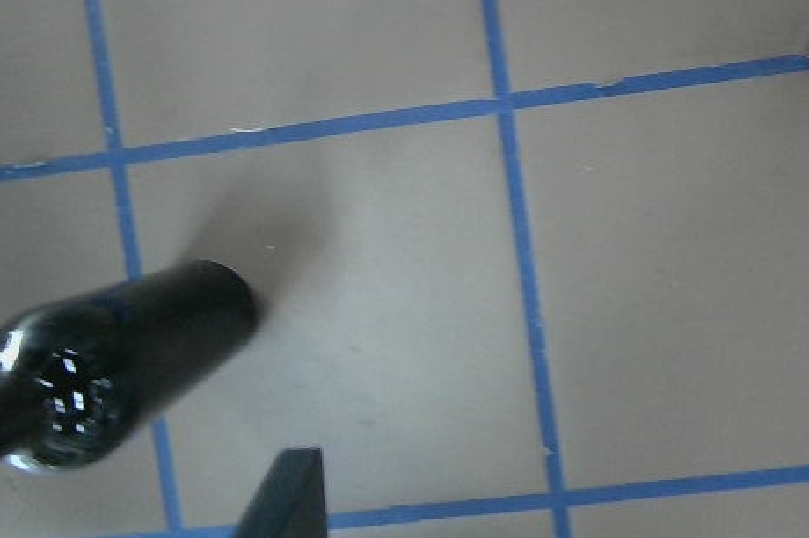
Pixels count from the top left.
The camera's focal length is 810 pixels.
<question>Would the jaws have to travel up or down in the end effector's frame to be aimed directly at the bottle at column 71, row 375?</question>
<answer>It's down in the gripper's frame.</answer>
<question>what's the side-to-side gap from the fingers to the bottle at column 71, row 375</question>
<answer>Approximately 19.0 cm to the left.</answer>
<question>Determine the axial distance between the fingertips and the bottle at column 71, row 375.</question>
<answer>Around 16.7 cm to go.</answer>
